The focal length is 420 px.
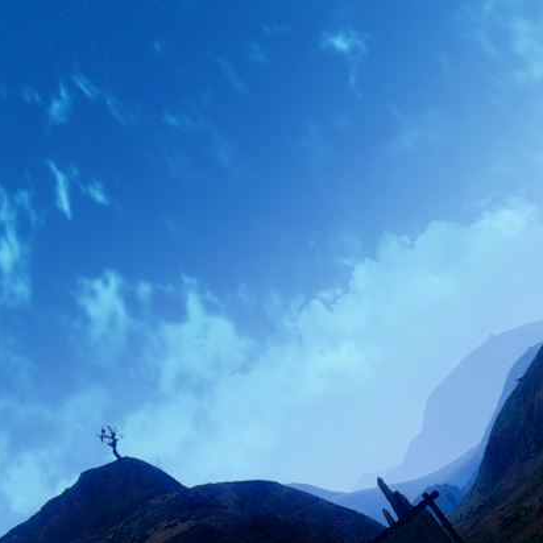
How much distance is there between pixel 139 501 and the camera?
34.7 m

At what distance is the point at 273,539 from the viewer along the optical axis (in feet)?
60.0

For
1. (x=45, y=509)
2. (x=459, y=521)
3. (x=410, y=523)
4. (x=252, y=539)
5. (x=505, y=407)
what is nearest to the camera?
(x=410, y=523)

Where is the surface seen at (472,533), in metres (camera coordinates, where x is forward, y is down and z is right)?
(22.02, 13.68, 10.48)

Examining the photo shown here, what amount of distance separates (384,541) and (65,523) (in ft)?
110

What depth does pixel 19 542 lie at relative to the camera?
1390 inches

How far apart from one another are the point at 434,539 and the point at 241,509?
79.5 ft

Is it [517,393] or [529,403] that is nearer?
[529,403]

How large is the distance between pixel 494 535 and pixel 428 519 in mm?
5815

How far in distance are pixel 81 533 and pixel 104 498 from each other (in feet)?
12.7

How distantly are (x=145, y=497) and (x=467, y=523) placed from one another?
24.7 m

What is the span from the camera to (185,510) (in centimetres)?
2690

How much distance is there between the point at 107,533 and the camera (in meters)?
30.0

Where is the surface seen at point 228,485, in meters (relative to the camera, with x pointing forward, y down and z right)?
(35.54, 18.11, -3.65)

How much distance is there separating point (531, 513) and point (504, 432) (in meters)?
32.8

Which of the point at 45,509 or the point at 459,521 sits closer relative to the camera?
the point at 459,521

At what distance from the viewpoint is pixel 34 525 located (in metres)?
38.3

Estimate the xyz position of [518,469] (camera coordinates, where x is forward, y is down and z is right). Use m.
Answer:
(32.90, 15.48, 19.23)

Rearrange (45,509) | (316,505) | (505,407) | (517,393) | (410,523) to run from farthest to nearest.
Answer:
1. (505,407)
2. (517,393)
3. (45,509)
4. (316,505)
5. (410,523)

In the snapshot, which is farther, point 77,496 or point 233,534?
point 77,496

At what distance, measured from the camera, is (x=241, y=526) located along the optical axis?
19434 mm

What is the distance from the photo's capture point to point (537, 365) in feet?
145

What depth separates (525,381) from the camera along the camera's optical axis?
149ft
